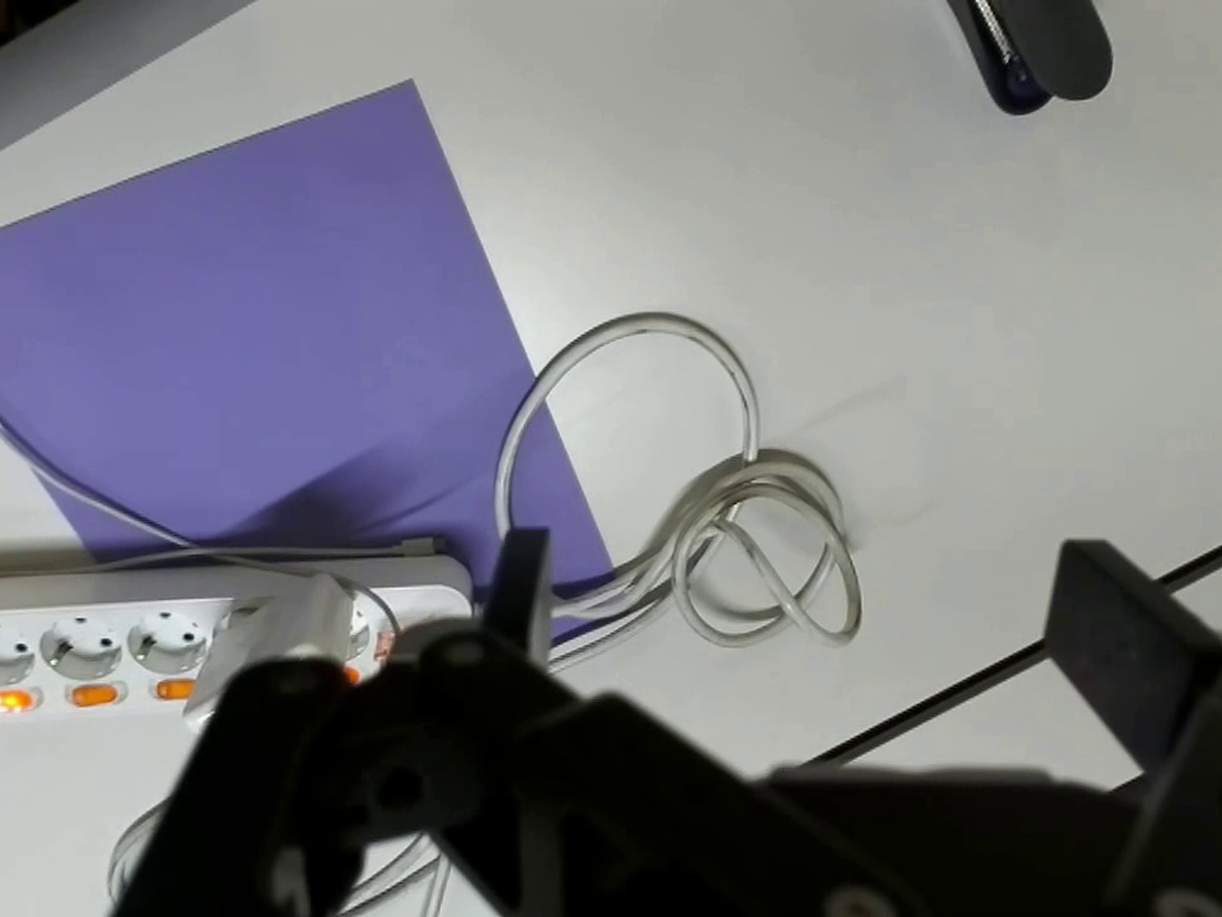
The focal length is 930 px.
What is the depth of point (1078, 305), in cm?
55.2
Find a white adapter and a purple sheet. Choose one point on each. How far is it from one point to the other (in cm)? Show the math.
White adapter: at (275, 637), depth ≈ 44.7 cm
Purple sheet: at (246, 330), depth ≈ 47.6 cm
Offset across the image ≈ 15.3 cm
Depth offset = 47.6 − 44.7 = 2.9 cm
Distance = √(offset across the image² + depth offset²) = √(15.3² + 2.9²) = 15.6 cm
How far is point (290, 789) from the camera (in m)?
0.090
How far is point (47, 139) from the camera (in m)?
0.427
